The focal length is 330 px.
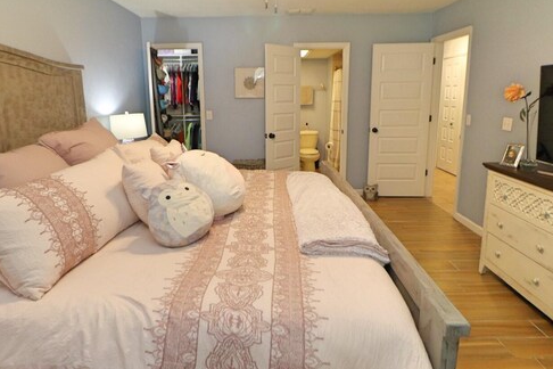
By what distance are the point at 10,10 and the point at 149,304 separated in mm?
2158

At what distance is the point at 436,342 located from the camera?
43.7 inches

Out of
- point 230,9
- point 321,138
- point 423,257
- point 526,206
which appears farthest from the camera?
point 321,138

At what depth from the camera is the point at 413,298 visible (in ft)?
4.23

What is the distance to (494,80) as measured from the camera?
3.23 metres

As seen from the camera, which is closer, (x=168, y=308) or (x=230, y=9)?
(x=168, y=308)

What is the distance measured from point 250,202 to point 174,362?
111 centimetres

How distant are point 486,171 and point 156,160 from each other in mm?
3115

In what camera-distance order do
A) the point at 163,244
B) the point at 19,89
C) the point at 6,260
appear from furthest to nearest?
the point at 19,89 > the point at 163,244 > the point at 6,260

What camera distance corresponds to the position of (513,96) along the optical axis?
9.08 feet

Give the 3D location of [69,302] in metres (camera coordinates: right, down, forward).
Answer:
(-0.68, 0.39, 1.08)

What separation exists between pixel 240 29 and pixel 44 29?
2.40 metres

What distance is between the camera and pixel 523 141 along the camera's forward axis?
289 cm

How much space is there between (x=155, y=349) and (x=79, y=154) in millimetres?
1362

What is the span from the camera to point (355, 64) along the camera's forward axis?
14.4 ft

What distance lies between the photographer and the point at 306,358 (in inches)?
41.5

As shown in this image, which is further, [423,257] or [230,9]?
[230,9]

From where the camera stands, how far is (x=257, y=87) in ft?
14.2

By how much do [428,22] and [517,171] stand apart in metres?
2.70

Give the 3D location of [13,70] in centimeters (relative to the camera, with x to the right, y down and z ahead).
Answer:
(-157, -68, 184)

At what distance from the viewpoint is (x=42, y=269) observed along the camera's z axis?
1108mm

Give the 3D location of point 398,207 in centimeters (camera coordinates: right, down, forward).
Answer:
(150, 28, 429)

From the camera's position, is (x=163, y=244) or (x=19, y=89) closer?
(x=163, y=244)
